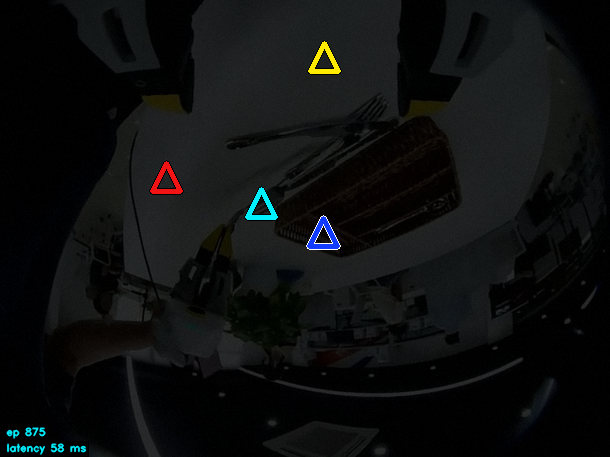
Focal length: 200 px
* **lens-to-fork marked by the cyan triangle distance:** 304 millimeters
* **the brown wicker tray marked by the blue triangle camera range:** 502 millimeters
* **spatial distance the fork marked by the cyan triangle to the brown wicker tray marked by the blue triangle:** 243 millimeters
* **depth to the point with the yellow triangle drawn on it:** 172 millimeters
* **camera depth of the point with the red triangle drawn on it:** 321 millimeters
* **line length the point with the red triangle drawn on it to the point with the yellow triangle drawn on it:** 327 millimeters
